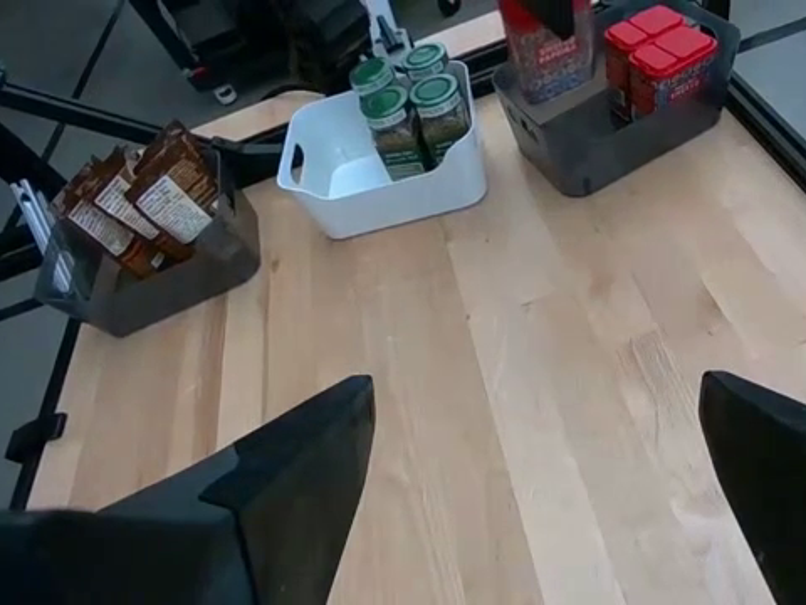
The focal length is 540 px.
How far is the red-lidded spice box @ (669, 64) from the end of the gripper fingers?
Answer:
0.440 m
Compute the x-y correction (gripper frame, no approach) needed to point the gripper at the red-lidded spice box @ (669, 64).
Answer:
right: 0.150 m and up: 0.085 m
